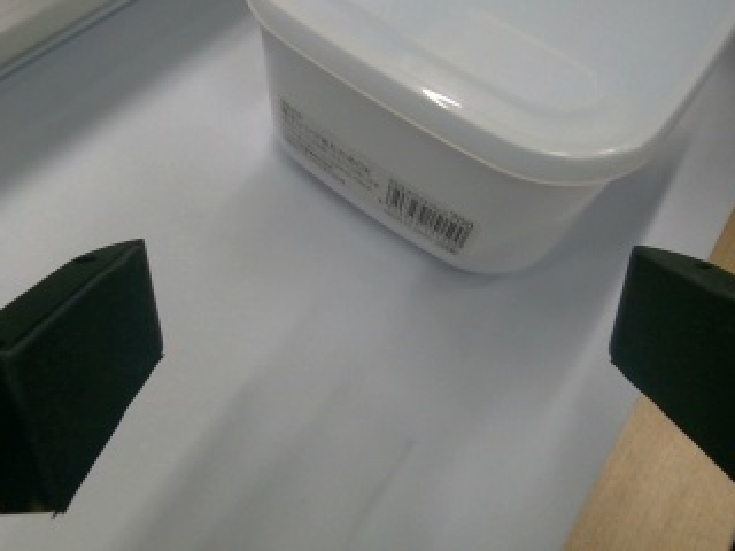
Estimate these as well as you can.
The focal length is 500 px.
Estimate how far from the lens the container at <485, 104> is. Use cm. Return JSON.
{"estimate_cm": 10.4}
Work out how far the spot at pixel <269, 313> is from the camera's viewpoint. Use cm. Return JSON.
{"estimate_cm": 14.8}
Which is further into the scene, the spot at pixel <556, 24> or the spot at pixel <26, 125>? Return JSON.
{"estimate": "spot at pixel <26, 125>"}
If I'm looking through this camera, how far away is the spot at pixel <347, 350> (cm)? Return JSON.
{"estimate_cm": 14.5}
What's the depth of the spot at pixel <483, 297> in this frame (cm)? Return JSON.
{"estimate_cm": 15.8}
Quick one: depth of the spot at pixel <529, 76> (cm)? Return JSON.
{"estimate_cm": 11.0}
